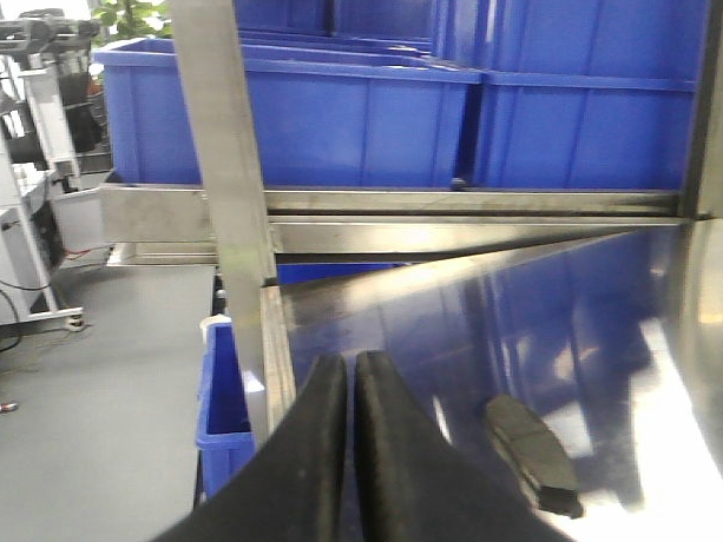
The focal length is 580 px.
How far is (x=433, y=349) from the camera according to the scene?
547 mm

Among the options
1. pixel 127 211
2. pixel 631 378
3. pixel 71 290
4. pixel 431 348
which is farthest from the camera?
pixel 71 290

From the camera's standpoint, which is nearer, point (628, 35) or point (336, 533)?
point (336, 533)

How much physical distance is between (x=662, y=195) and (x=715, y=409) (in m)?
0.45

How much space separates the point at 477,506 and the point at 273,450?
0.097 ft

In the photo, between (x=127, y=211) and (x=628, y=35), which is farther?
(x=628, y=35)

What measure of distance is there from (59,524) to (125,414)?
401 mm

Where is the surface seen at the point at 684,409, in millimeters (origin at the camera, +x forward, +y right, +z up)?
(452, 242, -104)

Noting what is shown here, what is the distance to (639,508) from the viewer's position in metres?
0.37

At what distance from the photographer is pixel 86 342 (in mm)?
2113

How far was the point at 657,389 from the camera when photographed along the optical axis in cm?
47.6

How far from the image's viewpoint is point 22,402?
1.80 meters

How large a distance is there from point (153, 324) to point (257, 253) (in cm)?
167.2

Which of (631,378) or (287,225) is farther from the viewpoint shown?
(287,225)

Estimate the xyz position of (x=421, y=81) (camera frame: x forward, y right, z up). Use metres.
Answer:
(0.736, 0.076, 0.241)

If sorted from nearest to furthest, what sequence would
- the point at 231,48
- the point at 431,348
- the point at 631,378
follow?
the point at 631,378
the point at 431,348
the point at 231,48

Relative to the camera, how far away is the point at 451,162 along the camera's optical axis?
796mm

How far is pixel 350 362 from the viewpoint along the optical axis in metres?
0.53

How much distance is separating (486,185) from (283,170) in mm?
287

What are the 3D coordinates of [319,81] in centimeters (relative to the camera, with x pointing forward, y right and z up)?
(71.4, -5.3, 23.5)

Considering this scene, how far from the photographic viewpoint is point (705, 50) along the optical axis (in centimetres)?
71.6

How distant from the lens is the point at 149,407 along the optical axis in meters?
1.75

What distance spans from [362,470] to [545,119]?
30.75 inches
